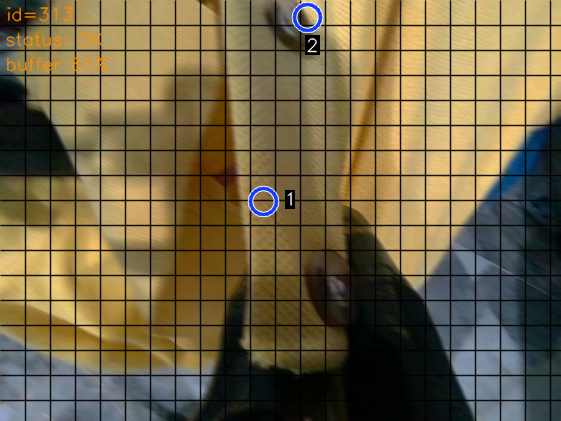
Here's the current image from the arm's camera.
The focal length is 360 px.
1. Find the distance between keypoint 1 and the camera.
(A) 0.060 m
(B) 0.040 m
A
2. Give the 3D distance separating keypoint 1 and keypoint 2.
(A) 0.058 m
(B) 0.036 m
B
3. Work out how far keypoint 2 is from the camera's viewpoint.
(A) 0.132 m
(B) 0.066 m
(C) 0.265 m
B
